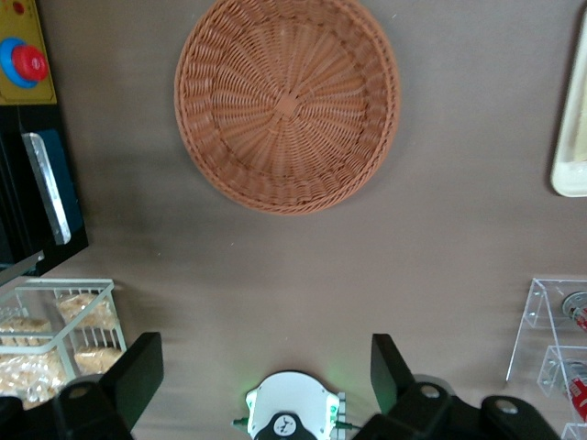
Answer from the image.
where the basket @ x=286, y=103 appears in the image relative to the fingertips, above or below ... above
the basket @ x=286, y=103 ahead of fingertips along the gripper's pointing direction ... 0.367 m
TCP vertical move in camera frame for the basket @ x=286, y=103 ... up
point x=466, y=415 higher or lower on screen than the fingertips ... lower
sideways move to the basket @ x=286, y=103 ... right: 0.001 m
